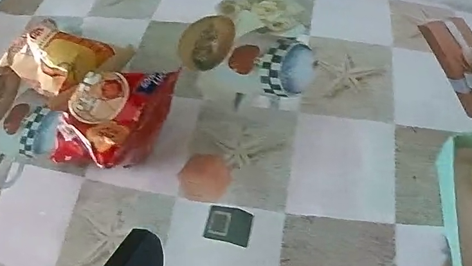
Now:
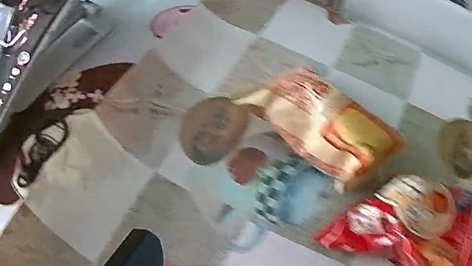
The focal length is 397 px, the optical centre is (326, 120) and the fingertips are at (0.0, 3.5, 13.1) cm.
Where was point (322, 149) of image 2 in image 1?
[46, 82]
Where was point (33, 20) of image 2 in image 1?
out of view
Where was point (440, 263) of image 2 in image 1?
[102, 142]
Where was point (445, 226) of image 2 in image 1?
[118, 108]
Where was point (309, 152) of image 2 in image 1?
[44, 88]
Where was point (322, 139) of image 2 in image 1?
[43, 74]
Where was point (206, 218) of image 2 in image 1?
out of view
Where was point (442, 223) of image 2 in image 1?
[115, 106]
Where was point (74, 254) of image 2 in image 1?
out of view
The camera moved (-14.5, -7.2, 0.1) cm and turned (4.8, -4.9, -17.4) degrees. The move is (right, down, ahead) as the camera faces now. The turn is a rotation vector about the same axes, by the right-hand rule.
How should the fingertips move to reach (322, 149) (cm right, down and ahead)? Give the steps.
In image 1: (46, 82)
Lens distortion: too large to triangulate
Depth by eye ≈ 22.0 cm
Right of the camera = (x - centre x) · depth / focal length = (322 - 326) · 22.0 / 397 = -0.2 cm
Down from the camera = (y - centre y) · depth / focal length = (149 - 120) · 22.0 / 397 = 1.6 cm
From the fingertips = (right, down, depth) - fingertips = (-0.2, 1.6, 22.0) - (0.0, 3.5, 13.1) = (-0.2, -1.9, 8.9) cm
Between the fingers? no
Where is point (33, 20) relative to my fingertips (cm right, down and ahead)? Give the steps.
In image 1: out of view, so can't triangulate
Depth by eye ≈ 20.5 cm
Right of the camera ≈ -19.5 cm
Down from the camera ≈ -6.7 cm
From the fingertips = (right, down, depth) - fingertips = (-19.5, -6.7, 20.5) - (0.0, 3.5, 13.1) = (-19.5, -10.2, 7.4) cm
Between the fingers? no
